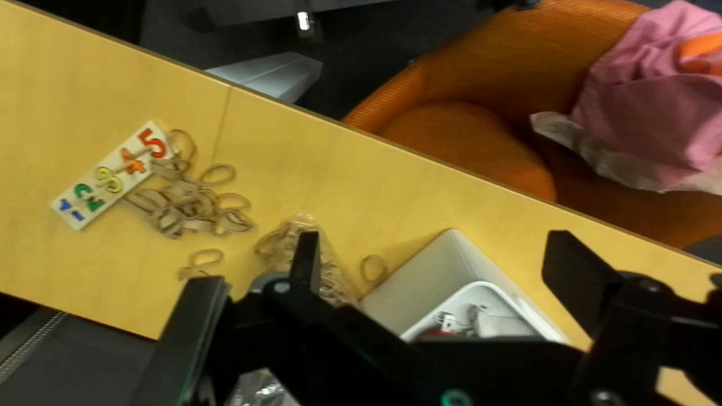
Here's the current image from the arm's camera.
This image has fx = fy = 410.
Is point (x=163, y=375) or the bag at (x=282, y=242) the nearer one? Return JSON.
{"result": "point (x=163, y=375)"}

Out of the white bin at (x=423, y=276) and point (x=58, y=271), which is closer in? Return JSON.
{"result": "white bin at (x=423, y=276)"}

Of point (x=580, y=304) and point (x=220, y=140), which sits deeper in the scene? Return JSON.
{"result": "point (x=220, y=140)"}

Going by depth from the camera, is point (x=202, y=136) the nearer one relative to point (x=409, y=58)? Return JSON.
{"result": true}

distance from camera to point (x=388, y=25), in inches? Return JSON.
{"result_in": 48.5}

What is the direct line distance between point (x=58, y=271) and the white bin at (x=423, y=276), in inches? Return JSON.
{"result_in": 22.3}

